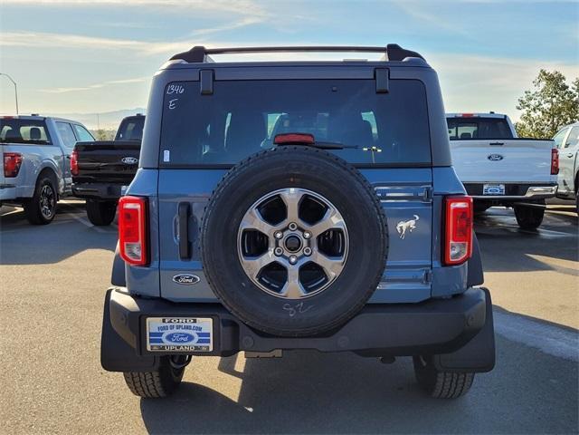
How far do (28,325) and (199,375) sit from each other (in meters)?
1.96

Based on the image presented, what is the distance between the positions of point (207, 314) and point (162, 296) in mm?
300

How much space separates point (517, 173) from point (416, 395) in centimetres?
660

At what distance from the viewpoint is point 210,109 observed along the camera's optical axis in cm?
318

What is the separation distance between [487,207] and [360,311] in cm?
848

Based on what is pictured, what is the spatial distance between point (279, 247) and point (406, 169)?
2.67 feet

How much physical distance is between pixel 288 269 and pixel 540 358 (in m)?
2.54

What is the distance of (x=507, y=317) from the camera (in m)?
5.36

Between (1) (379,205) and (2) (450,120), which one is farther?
(2) (450,120)

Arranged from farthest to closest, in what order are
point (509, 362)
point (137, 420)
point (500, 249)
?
1. point (500, 249)
2. point (509, 362)
3. point (137, 420)

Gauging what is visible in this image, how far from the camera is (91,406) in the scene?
3533 millimetres

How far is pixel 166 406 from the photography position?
3.55m

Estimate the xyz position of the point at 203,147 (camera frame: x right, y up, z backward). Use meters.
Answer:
(-0.45, 0.37, -3.15)

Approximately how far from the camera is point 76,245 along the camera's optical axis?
9.12m

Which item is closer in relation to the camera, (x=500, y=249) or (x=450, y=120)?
(x=500, y=249)

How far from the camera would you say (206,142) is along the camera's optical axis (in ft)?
10.4

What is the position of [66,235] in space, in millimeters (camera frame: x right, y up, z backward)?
(-3725, -295, -10055)

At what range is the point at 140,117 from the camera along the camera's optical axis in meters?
12.6

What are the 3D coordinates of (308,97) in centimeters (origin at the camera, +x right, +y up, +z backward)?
(10, 63, -315)

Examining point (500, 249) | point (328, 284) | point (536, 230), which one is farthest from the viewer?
point (536, 230)

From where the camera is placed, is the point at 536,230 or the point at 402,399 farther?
the point at 536,230

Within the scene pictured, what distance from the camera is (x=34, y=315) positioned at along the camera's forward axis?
5.42 metres

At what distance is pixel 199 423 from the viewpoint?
3334 mm
